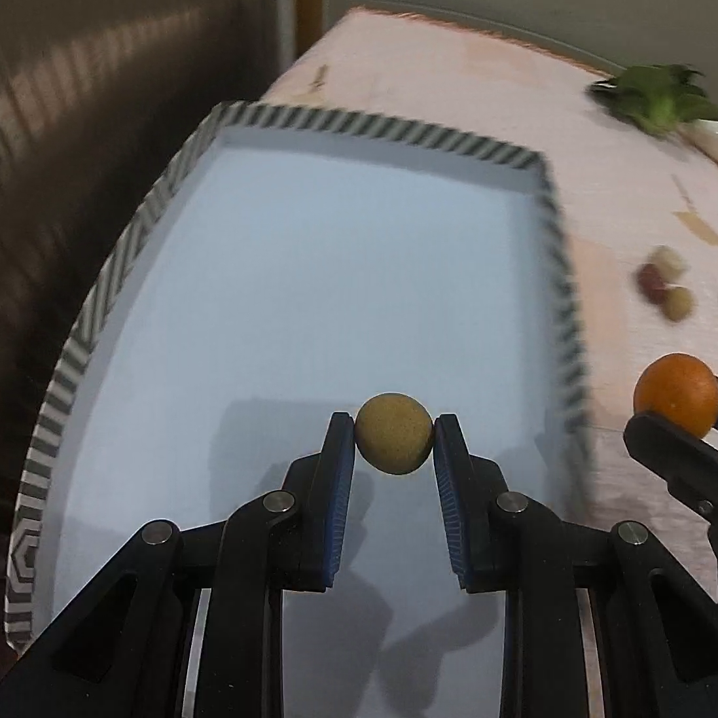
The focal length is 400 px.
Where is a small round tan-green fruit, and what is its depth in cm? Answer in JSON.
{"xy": [395, 433], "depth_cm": 11.2}
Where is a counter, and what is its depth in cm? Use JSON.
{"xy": [463, 75], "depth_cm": 36.3}
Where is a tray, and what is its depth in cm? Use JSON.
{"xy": [562, 271], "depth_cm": 19.5}
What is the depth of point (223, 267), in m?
0.203
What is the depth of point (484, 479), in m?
0.090
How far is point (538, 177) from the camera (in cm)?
24.0
